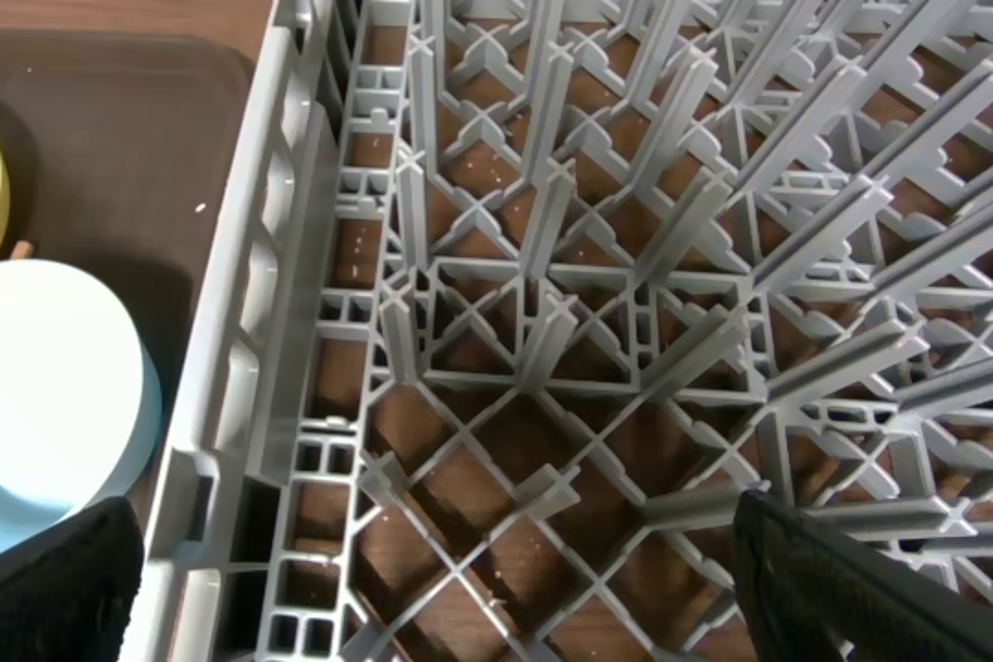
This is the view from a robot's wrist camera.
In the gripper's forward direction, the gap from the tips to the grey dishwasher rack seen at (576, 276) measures 19cm.
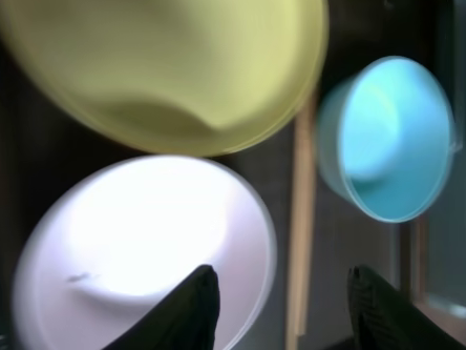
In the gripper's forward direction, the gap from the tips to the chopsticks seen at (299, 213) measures 15cm.
